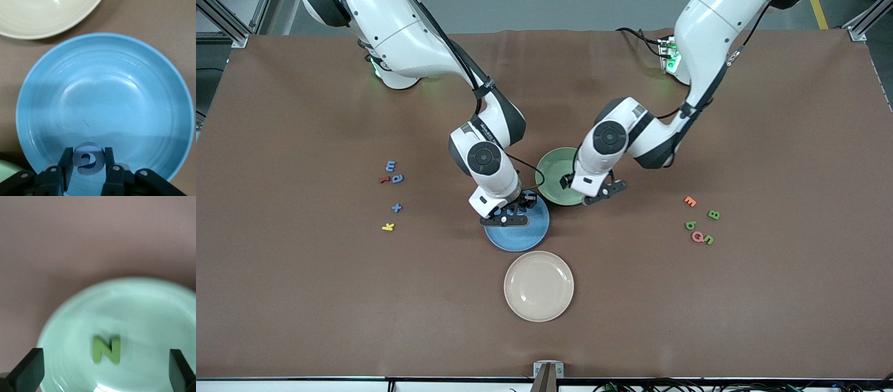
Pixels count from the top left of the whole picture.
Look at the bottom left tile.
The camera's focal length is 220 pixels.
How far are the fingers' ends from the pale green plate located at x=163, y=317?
Something like 8.4 cm.

